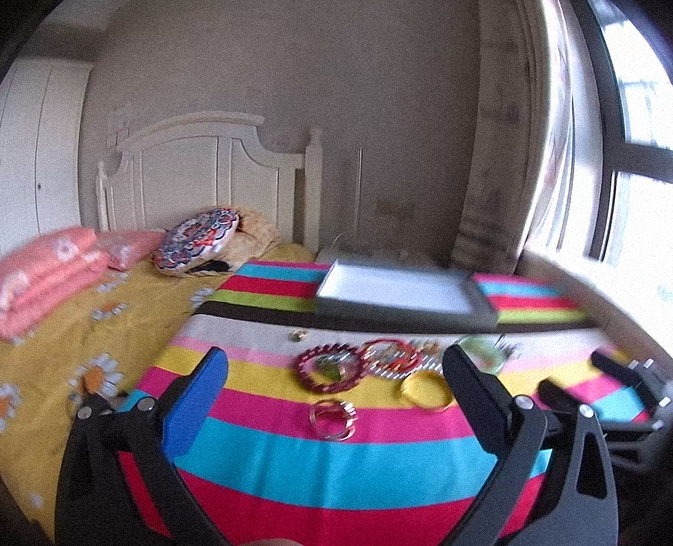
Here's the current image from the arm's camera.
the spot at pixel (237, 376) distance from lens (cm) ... 26.0
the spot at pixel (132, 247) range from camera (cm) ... 96.7
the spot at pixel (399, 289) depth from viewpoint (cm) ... 48.7
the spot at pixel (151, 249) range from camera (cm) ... 107.3
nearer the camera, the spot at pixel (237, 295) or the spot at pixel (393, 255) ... spot at pixel (237, 295)
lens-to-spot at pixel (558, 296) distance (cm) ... 47.4
